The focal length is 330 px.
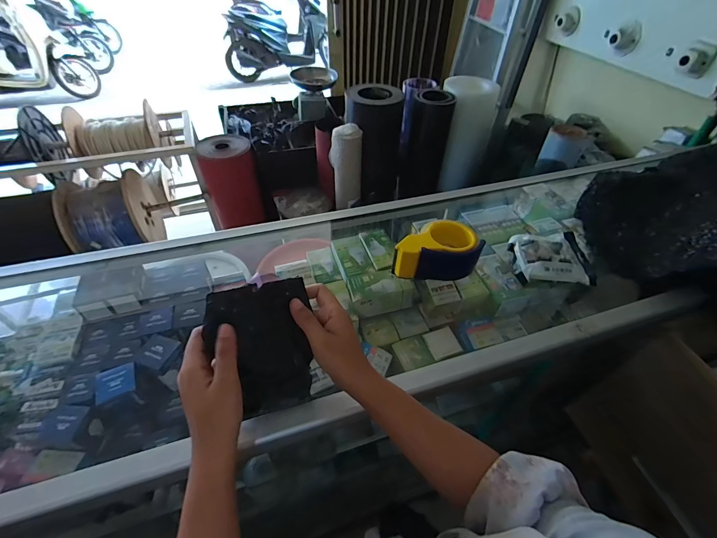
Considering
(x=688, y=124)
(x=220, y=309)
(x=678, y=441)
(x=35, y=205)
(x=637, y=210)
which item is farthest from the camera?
(x=35, y=205)

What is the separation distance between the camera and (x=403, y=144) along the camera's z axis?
1.60 m

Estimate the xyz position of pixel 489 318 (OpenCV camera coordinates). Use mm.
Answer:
(255, 98, 650)

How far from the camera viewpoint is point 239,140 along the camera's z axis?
136.2 cm

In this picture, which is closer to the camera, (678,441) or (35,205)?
(678,441)

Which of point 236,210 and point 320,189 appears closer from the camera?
point 236,210

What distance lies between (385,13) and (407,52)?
0.30 metres

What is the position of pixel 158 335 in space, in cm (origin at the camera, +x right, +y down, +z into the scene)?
(-32.6, 10.8, 54.5)

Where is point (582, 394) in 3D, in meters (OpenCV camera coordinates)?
(0.488, 0.274, 0.730)

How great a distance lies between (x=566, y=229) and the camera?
0.68 metres

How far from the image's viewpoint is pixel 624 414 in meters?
0.66

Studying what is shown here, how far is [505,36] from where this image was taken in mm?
1691

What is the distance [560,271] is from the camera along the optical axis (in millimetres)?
554

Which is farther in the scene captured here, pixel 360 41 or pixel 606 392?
pixel 360 41

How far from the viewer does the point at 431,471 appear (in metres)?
0.35

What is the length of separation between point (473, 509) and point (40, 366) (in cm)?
63.5

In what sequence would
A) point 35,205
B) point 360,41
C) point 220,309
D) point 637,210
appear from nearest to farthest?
point 220,309, point 637,210, point 35,205, point 360,41

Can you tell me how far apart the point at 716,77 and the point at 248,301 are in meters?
1.61

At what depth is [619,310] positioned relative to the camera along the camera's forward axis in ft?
1.68

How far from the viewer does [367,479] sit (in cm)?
95.5

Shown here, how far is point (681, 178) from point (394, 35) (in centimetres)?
218.2

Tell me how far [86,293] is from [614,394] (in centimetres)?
98.7

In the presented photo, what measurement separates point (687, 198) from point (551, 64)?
152.6cm
